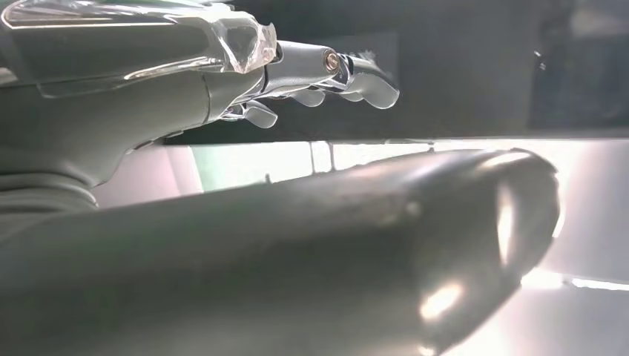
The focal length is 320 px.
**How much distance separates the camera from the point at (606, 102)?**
It's 225 mm away.

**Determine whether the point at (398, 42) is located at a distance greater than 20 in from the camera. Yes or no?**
no

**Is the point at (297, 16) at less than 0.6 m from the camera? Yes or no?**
yes

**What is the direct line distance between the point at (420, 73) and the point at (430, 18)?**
The distance is about 40 mm.

